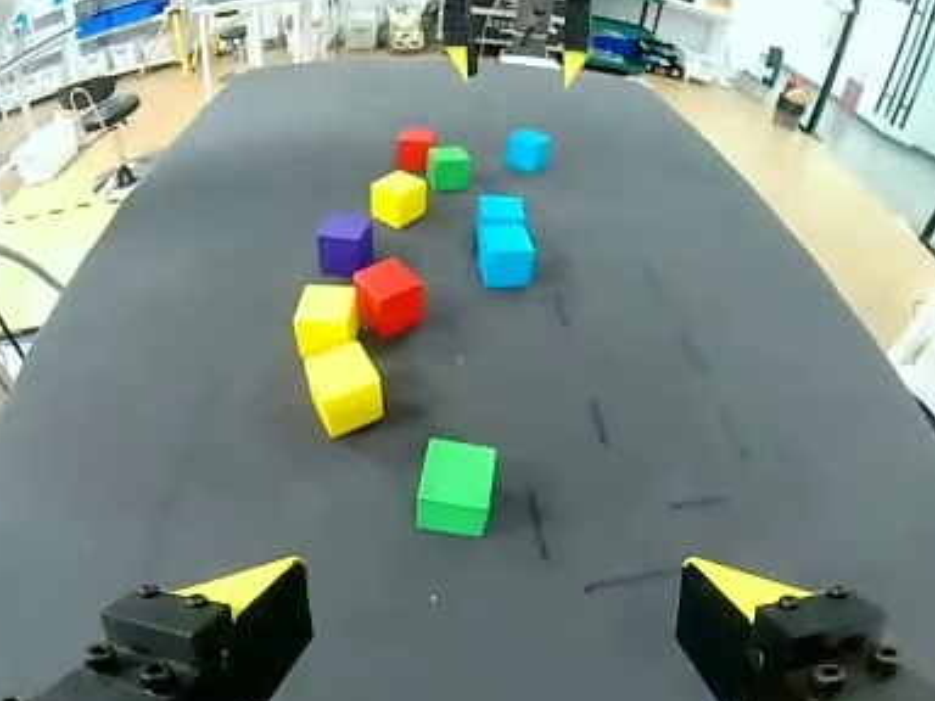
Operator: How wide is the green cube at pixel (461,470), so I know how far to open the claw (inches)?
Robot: roughly 1.2 in
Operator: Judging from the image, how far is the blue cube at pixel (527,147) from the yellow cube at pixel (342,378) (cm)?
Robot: 31.7 cm or so.
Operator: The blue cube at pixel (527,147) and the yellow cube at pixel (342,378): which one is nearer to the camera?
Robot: The yellow cube, by the look of it.
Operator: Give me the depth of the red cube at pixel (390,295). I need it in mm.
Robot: About 277 mm.
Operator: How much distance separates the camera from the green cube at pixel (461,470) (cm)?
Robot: Maybe 21.2 cm.
